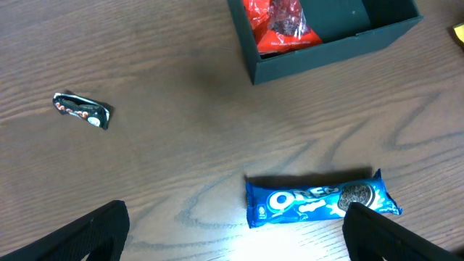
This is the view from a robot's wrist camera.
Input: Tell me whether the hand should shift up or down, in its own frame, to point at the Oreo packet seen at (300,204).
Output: down
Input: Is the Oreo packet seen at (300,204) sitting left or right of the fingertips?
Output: right
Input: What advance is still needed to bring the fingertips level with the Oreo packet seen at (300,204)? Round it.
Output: approx. 0.14 m
